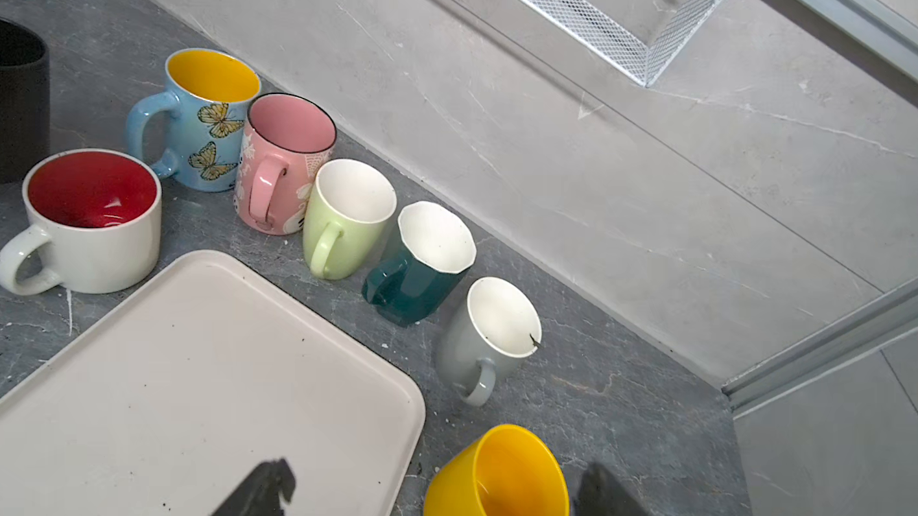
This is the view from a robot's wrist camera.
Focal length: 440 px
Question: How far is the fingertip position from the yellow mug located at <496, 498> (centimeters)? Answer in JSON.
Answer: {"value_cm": 32.3}

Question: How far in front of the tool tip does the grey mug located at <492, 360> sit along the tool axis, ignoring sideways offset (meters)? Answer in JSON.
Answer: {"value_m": 0.240}

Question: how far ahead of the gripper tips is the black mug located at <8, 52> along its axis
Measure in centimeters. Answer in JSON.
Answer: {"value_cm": 28.4}

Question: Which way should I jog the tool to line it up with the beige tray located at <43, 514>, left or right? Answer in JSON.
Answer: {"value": "left"}

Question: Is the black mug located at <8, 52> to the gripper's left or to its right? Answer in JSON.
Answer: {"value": "left"}

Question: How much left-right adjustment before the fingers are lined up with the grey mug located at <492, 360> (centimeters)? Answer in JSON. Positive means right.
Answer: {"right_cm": 4.7}

